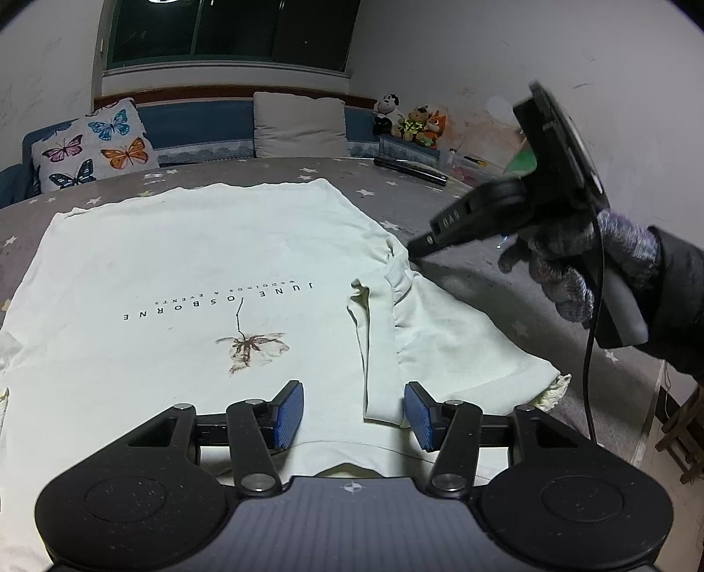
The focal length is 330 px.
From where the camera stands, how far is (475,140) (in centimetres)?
166.7

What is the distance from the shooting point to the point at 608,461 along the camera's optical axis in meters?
0.055

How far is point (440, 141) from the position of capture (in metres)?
1.865

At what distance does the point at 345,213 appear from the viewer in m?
0.380

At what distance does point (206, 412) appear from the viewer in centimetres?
15.1

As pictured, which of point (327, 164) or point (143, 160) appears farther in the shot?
point (143, 160)

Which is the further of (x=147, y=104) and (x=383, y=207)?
(x=147, y=104)

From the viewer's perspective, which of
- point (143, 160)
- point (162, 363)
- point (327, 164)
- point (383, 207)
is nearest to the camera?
point (162, 363)

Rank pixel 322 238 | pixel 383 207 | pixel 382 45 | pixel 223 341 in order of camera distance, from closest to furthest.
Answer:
pixel 223 341 < pixel 322 238 < pixel 383 207 < pixel 382 45

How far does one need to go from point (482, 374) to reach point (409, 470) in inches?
3.02

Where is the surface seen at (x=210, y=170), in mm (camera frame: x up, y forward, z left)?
(223, 457, 238)

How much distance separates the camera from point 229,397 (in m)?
0.163

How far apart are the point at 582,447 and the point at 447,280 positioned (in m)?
0.255

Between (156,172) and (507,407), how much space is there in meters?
0.565

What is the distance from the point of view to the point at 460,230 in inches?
8.56

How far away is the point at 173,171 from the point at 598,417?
2.053ft

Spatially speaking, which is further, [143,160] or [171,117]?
[171,117]

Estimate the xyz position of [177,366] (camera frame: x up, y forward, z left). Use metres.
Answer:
(-0.034, 0.170, 0.105)

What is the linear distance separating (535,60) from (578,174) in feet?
5.887

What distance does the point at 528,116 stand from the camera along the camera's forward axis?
0.526ft

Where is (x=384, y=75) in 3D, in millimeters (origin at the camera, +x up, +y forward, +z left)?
(1789, 2052, -203)

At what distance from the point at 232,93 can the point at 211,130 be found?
0.443 meters

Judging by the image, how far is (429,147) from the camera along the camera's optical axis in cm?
189.6
